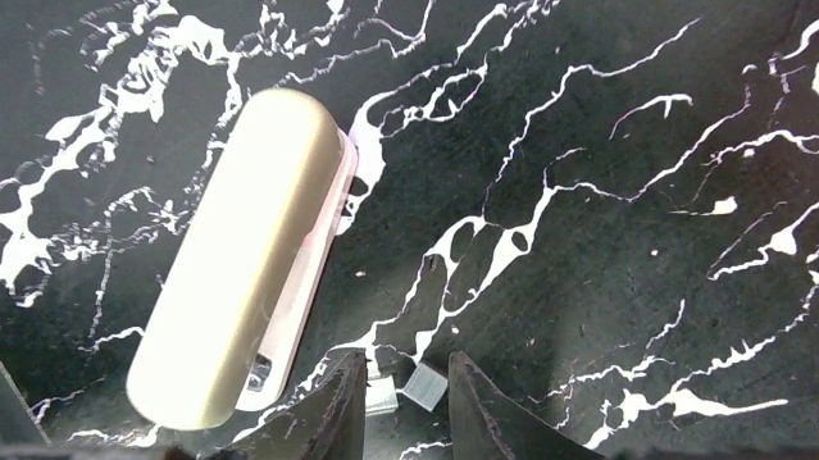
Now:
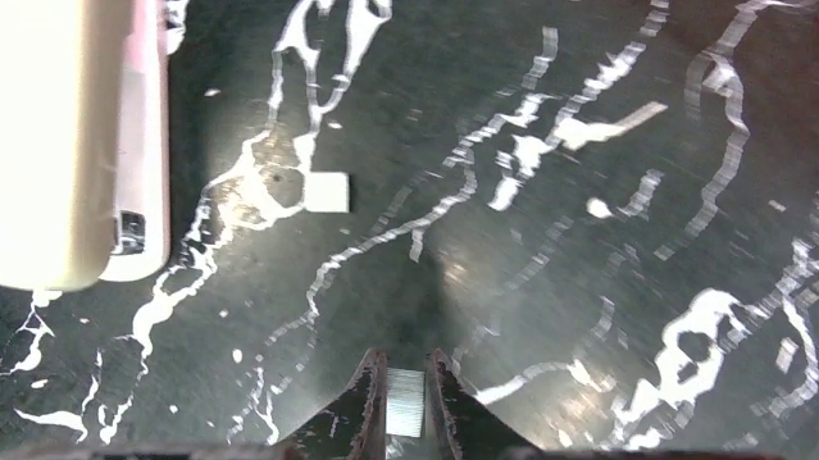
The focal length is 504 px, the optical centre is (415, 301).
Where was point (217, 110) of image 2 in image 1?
[359, 290]
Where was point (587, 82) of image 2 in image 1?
[708, 358]
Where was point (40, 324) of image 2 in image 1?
hidden
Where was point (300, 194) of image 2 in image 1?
[406, 380]
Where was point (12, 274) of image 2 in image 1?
[157, 413]
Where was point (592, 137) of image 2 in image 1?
[701, 411]
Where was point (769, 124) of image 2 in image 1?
out of view
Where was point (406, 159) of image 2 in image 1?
[510, 378]
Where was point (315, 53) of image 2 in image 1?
[455, 265]
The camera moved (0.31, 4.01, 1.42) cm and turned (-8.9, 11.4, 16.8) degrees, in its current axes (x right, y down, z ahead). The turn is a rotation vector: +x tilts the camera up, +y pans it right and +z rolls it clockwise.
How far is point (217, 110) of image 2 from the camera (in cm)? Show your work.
Same point in image 1: (359, 290)
Lens distortion: small
Without the rotation = (359, 290) rotated by (8.9, -11.4, -16.8) degrees = (241, 242)
Disparity in y = 242 - 110 = 132 px
Pixels from centre = 242 - 301 = -59 px
Depth = (focal length * move down - pixels from centre * move ahead) / disparity = (504 * 4.01 - (-59) * 1.42) / 132 = (2021.04 - (-83.78)) / 132 = 2104.82 / 132 = 15.9 cm
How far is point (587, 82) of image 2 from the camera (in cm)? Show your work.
Same point in image 1: (708, 358)
Lens distortion: small
Without the rotation = (708, 358) rotated by (8.9, -11.4, -16.8) degrees = (581, 213)
Disparity in y = 213 - 82 = 131 px
Pixels from centre = 213 - 301 = -88 px
Depth = (focal length * move down - pixels from centre * move ahead) / disparity = (504 * 4.01 - (-88) * 1.42) / 131 = (2021.04 - (-124.96)) / 131 = 2146 / 131 = 16.4 cm
